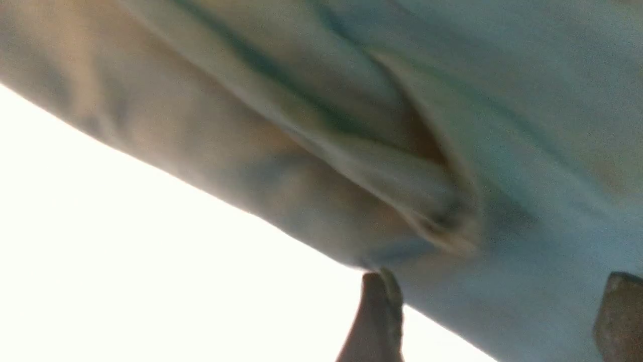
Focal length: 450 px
Q: From the viewpoint of this shot, is the surface at (x=112, y=233) under 30 centimeters away? Answer yes or no.
A: Yes.
Q: How far into the scene is the surface at (x=377, y=62), counting from the camera, in cm? A rough figure will do.
A: 16
Q: How much distance separates the camera from the surface at (x=167, y=258), in cm? A rough figure will do.
A: 20
